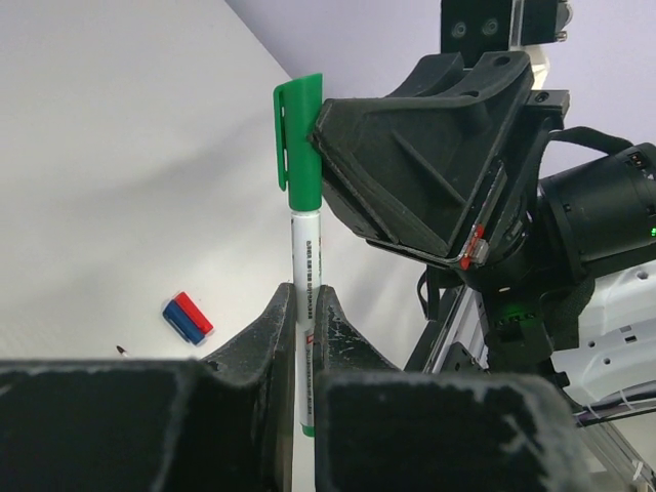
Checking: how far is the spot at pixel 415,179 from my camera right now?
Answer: 15.9 centimeters
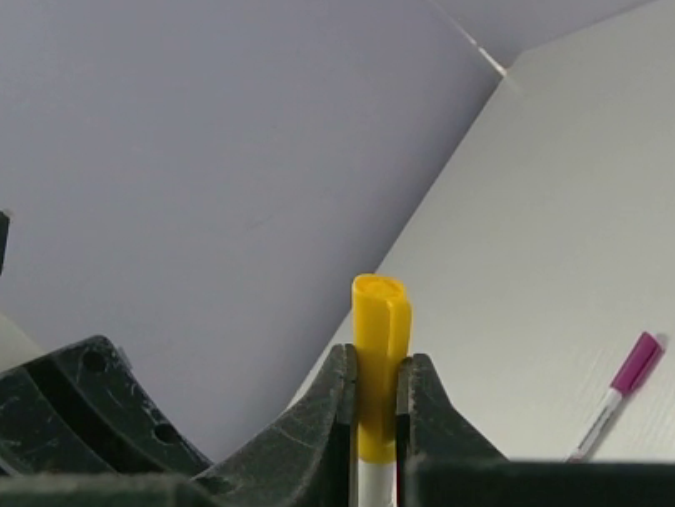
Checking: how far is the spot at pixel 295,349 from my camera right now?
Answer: 82.8 centimeters
